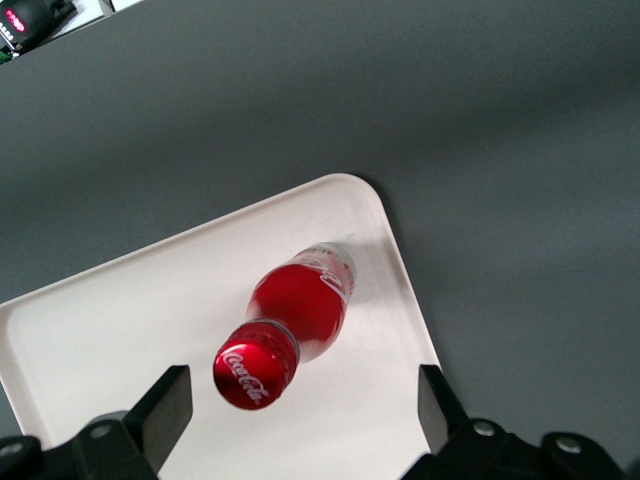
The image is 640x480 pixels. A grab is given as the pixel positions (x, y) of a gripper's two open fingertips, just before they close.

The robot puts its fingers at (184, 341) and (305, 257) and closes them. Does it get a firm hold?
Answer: No

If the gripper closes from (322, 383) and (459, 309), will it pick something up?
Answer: No

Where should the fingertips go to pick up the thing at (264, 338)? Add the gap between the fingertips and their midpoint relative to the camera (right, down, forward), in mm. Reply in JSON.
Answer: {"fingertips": [[222, 310], [316, 379]], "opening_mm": 52, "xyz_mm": [-25, 46, 172]}

